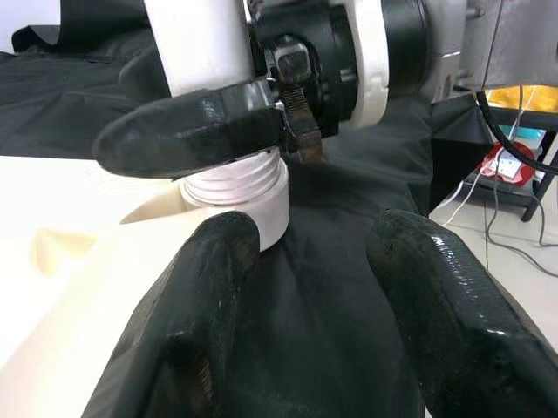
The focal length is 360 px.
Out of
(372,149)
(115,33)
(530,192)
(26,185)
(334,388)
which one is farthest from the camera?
(530,192)

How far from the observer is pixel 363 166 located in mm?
219

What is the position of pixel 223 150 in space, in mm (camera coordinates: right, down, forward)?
(-18, -19, 110)

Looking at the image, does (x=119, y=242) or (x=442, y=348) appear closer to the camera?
(x=442, y=348)

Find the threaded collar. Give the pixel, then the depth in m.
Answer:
(240, 186), 0.143 m

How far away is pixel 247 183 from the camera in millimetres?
143

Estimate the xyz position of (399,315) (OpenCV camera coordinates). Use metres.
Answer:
(0.027, 0.024, 0.081)

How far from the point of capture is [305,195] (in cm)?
20.1

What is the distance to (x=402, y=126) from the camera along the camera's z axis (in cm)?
25.7

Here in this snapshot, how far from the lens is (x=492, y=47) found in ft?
0.42

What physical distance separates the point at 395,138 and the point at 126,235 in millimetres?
183

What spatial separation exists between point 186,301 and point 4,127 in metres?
0.31

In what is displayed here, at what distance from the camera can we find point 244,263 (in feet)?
0.30

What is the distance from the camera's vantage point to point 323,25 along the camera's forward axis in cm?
11.2

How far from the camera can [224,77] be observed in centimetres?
11.7

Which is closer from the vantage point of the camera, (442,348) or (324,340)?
(442,348)

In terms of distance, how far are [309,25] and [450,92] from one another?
0.214 feet
